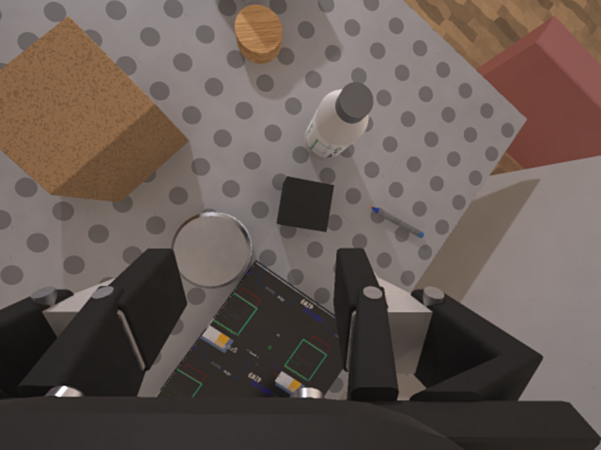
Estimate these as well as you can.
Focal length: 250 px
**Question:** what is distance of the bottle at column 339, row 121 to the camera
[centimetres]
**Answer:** I'd say 23.0cm.

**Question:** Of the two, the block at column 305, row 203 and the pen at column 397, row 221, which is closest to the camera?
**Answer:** Going with the block.

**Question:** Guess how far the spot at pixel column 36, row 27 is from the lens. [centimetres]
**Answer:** 27.4cm from the camera.

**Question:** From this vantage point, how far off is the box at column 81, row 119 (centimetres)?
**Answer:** Its depth is about 19.6cm.

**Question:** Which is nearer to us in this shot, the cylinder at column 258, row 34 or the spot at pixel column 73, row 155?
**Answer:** The spot at pixel column 73, row 155 is the nearer one.

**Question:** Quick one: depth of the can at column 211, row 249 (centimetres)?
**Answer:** It's roughly 27.5cm from the lens.

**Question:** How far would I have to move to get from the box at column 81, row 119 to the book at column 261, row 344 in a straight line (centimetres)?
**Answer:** Close to 27.5cm.

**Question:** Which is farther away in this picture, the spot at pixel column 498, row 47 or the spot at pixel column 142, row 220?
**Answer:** I think the spot at pixel column 498, row 47.

